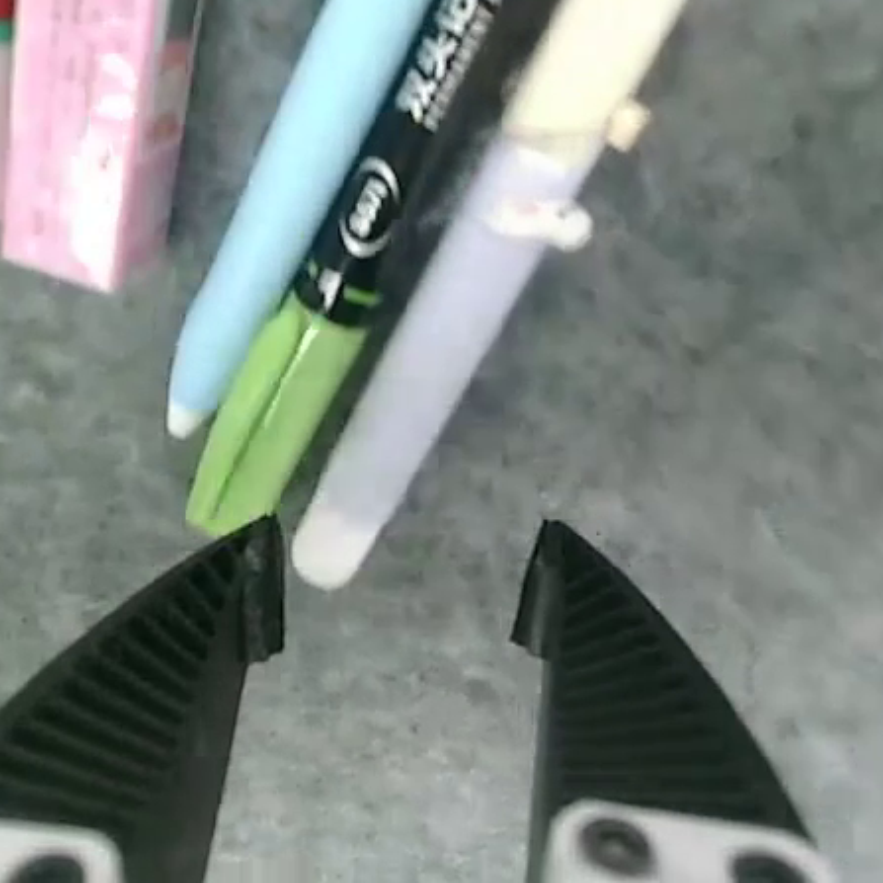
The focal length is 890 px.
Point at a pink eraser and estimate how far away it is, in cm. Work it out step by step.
Position in the image: (109, 4)
Opposite edges: (12, 100), (185, 115)
Span in the image = √((185 − 12)² + (115 − 100)²) = 174 px
Physical span ≈ 2.1 cm
Depth = focal length × physical span ÷ span in the image = 890 × 2.1 ÷ 174 = 10.7 cm
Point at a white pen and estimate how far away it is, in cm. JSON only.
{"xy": [573, 107], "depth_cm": 10.3}
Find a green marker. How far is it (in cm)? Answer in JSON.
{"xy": [301, 358], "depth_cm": 12.2}
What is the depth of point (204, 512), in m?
0.134
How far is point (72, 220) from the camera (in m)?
0.111
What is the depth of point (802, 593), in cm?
14.3
